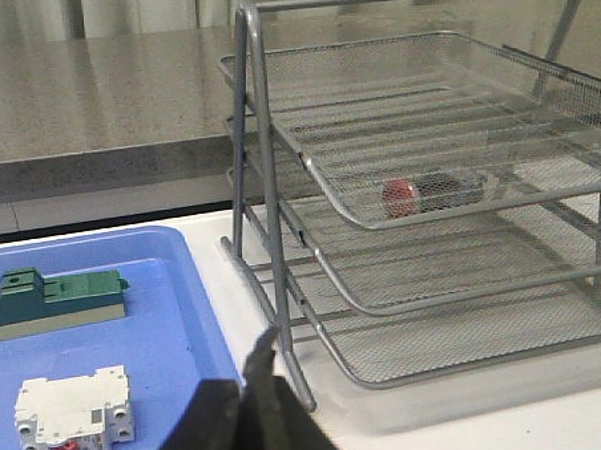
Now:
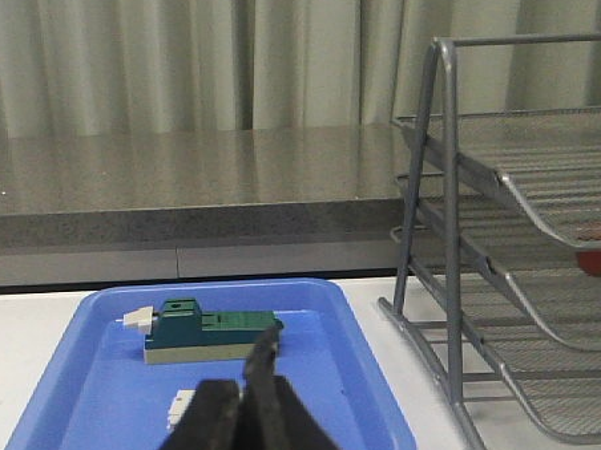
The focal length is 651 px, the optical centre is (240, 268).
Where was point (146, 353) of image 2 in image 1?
out of view
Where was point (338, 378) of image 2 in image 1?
[183, 334]
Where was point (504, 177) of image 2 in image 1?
[308, 160]
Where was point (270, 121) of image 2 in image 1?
[103, 25]
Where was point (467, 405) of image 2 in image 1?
[296, 349]
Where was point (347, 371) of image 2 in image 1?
[191, 327]
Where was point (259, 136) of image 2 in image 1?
[93, 48]
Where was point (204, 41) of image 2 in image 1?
out of view
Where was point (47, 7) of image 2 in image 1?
out of view
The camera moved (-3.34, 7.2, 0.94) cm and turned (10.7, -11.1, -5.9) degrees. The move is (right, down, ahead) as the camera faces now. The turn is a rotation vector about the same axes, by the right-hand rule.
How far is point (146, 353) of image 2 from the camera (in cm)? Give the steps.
Match in image 1: out of view, so can't triangulate
Estimated depth ≈ 57.5 cm
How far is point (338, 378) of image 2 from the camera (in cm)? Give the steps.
Match in image 1: (183, 334)
Lens distortion: small
Corrected for the turn = (183, 334) rotated by (-10.7, 11.1, 5.9) degrees = (297, 461)
Parallax in y = 461 - 378 = 83 px
Pixels from centre = 461 - 268 = 193 px
Depth = (focal length × move down - pixels from centre × move ahead) / parallax = (651 × 7.2 - 193 × 0.94) / 83 = (4687.2 - 181.42) / 83 = 4505.78 / 83 = 54.3 cm
